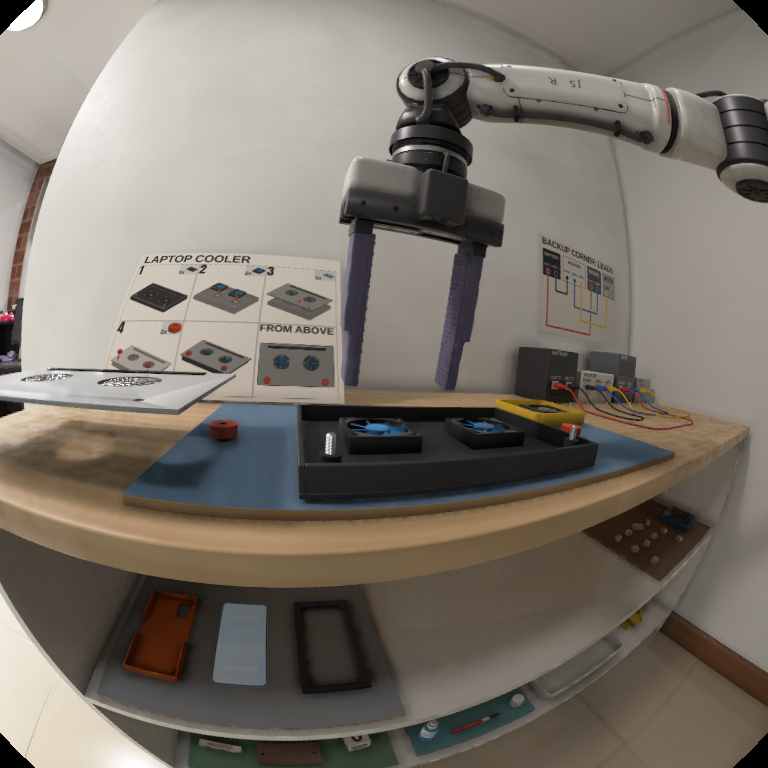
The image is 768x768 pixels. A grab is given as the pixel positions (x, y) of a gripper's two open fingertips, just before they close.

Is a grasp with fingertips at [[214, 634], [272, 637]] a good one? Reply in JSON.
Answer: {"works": true}

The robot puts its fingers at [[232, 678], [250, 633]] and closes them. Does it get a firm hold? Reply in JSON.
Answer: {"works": false, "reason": "slips"}

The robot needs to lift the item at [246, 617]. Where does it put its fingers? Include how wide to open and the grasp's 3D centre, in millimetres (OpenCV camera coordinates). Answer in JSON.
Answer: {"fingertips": [[211, 653], [272, 656]], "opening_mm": 88, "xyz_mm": [-196, 373, 283]}

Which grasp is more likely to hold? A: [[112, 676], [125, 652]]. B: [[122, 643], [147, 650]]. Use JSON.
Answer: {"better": "B", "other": "slips"}

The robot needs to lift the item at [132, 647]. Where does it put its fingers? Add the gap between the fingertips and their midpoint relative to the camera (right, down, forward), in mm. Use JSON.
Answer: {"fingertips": [[127, 684], [140, 659]], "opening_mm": 50, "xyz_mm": [-325, 375, 183]}

